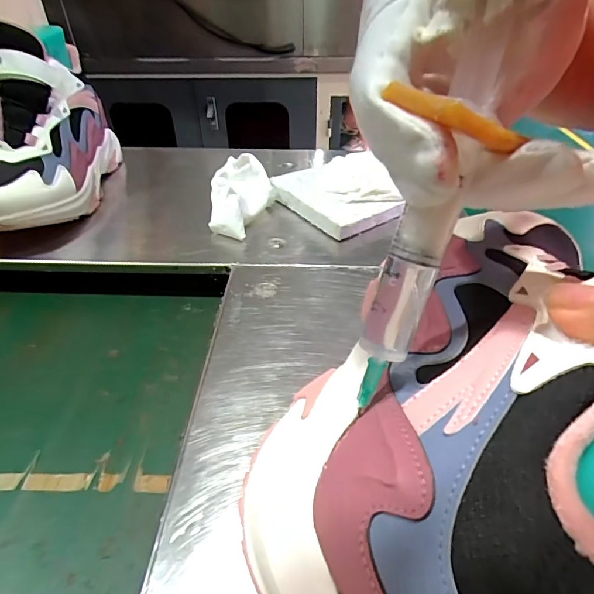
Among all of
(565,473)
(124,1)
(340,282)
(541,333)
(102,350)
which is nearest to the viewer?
(565,473)

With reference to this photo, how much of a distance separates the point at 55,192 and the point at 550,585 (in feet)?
1.493

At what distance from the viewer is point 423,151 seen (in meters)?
0.106

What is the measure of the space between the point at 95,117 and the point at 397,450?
525mm

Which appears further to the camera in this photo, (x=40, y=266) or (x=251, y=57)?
(x=251, y=57)

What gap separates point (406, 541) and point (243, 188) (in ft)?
1.295

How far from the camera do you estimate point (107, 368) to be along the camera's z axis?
0.422 metres

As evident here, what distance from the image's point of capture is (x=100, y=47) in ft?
4.337

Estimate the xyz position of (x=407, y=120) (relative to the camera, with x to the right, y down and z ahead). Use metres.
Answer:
(0.028, -0.045, 0.107)

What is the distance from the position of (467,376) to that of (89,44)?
5.139 ft

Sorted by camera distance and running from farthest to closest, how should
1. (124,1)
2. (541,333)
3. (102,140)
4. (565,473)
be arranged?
(124,1), (102,140), (541,333), (565,473)

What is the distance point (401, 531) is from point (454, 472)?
0.021 metres

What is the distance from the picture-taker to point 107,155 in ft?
1.682

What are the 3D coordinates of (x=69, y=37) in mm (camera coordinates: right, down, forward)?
(-682, -777, 1258)

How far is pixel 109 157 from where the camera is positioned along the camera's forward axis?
52.0 cm

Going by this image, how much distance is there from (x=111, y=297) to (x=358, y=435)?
0.330m

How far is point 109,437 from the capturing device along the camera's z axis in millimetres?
424

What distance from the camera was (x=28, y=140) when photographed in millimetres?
411

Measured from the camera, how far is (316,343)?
0.298 m

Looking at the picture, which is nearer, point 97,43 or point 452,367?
point 452,367

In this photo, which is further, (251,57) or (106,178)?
(251,57)

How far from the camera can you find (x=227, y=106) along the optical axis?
4.980 feet

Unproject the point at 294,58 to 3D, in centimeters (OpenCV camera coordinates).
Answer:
(-0.7, -78.5, 137.8)
